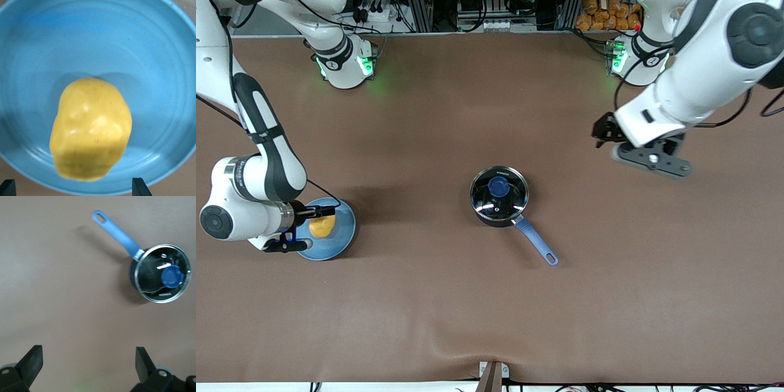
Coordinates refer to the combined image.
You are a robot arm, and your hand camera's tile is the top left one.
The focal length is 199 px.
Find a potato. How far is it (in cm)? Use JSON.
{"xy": [91, 135], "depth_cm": 14.6}
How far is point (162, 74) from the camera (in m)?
0.164
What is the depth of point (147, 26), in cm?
14.8
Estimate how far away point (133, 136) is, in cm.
19.4
